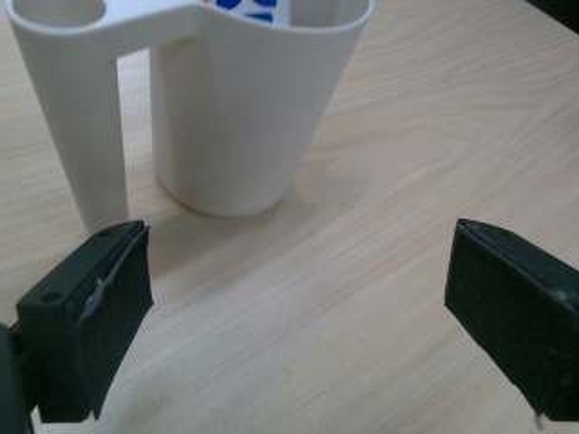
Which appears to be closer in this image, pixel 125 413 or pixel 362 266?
pixel 125 413

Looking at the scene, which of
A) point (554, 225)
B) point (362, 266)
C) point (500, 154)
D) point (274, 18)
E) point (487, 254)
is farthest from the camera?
point (500, 154)

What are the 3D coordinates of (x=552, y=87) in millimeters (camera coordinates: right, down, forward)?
(229, -113, 359)

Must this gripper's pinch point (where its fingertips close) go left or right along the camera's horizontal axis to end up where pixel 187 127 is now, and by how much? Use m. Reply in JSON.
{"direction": "left", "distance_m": 0.038}

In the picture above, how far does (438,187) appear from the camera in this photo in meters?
0.240

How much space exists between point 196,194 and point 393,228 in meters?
0.105

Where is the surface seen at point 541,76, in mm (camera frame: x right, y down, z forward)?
(225, -126, 367)

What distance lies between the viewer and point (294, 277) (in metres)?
0.177

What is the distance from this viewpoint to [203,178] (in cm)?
15.7

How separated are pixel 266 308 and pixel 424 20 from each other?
1.079 ft

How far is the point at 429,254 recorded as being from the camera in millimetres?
207

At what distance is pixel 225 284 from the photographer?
0.543ft

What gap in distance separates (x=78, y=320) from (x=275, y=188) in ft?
0.396

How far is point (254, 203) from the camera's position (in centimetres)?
17.5

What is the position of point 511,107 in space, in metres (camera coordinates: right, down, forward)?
(0.173, -0.086, 0.319)

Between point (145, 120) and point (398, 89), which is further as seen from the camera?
point (398, 89)

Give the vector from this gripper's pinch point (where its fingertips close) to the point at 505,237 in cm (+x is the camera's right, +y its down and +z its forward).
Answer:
(4.5, -0.3, -2.6)

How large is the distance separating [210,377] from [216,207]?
7.0 centimetres

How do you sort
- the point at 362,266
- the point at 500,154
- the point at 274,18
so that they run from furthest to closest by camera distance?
the point at 500,154, the point at 362,266, the point at 274,18

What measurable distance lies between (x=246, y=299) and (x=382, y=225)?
86mm

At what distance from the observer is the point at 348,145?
0.239 meters

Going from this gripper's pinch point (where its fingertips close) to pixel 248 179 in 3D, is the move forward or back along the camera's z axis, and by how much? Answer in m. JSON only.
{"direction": "forward", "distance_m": 0.045}

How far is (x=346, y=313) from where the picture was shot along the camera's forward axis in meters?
0.174

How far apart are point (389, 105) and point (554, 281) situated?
0.223 meters

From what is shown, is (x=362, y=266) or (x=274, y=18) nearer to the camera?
(x=274, y=18)

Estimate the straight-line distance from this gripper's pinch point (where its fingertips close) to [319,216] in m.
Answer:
0.088

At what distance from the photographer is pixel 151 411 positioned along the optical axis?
0.131 metres
